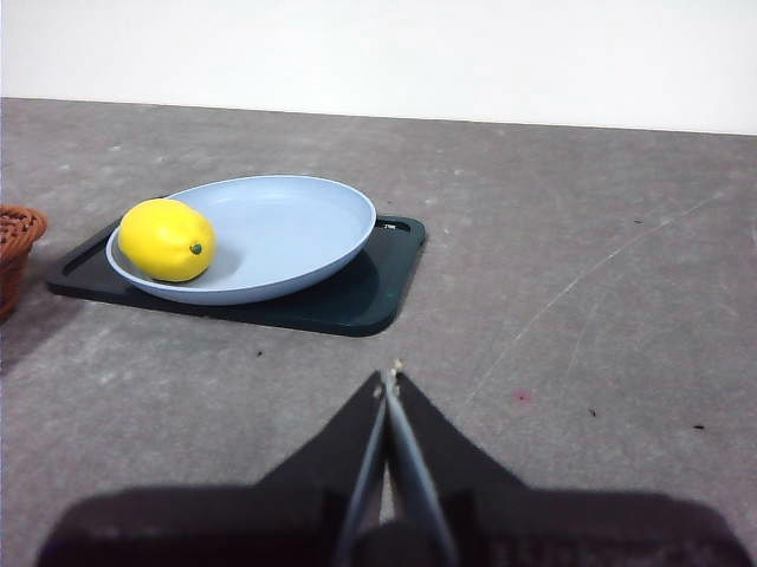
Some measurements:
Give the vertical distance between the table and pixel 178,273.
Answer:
2.7cm
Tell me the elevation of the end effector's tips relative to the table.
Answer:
12.5cm
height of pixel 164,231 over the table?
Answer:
5.5cm
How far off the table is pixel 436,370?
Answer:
0.0cm
